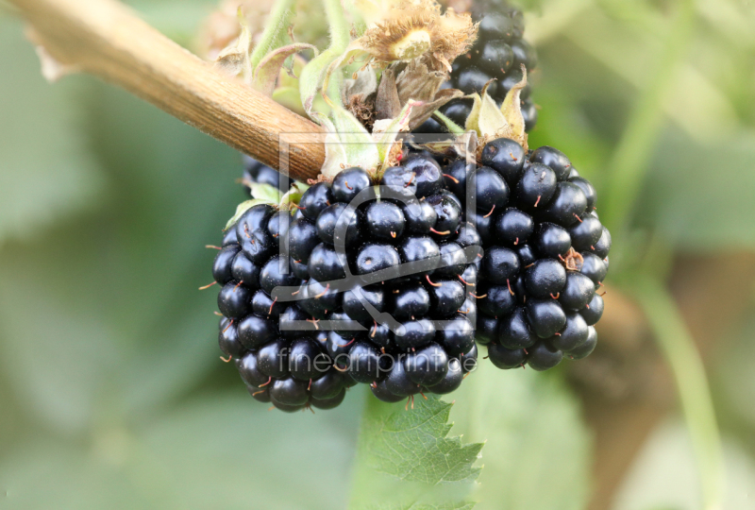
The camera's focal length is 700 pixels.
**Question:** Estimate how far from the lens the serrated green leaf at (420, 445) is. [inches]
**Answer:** 2.9 inches

